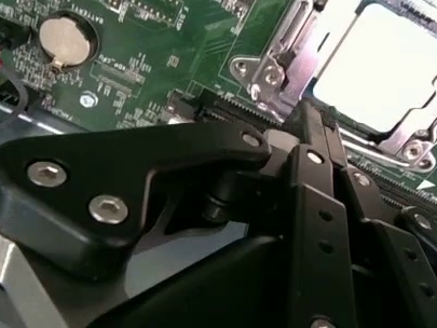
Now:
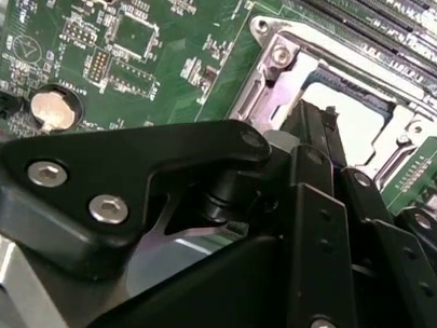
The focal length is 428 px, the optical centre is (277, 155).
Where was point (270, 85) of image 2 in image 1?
[318, 8]
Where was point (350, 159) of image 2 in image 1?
[405, 100]
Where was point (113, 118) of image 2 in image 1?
[134, 52]
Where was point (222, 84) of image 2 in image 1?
[261, 9]
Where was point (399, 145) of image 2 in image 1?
out of view
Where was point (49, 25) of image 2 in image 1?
out of view
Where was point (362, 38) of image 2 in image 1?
out of view
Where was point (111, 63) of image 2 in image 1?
out of view
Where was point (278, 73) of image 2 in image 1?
out of view
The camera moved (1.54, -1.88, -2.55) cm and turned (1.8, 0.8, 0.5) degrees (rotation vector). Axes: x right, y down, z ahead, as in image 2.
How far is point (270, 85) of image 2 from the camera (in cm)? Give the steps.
Match in image 1: (318, 8)
Lens distortion: small
Corrected for the turn = (318, 8) rotated by (-1.8, -0.8, -0.5) degrees = (310, 23)
Parallax in y = 23 - 85 = -62 px
Pixels from centre = 23 - 155 = -132 px
Depth = (focal length * move down - pixels from centre * move ahead) / parallax = (428 * (-1.88) - (-132) * (-2.55)) / (-62) = (-804.64 - 336.6) / (-62) = -1141.24 / (-62) = 18.4 cm
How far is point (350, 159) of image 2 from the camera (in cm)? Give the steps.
Match in image 1: (405, 100)
Lens distortion: small
Corrected for the turn = (405, 100) rotated by (-1.8, -0.8, -0.5) degrees = (398, 113)
Parallax in x = 398 - 350 = 48 px
Pixels from centre = 398 - 277 = 121 px
Depth = (focal length * move right - pixels from centre * move ahead) / parallax = (428 * 1.54 - 121 * (-2.55)) / 48 = (659.12 - (-308.55)) / 48 = 967.67 / 48 = 20.2 cm
